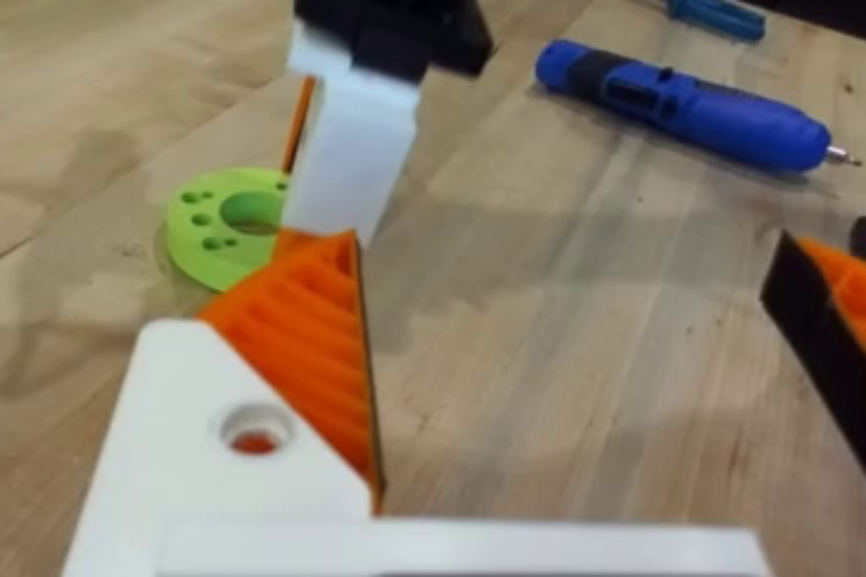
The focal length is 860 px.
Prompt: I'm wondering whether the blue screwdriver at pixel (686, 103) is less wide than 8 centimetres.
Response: yes

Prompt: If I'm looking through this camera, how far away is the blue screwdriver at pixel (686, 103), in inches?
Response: about 24.1 inches

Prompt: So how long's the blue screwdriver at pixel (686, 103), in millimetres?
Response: about 212 millimetres

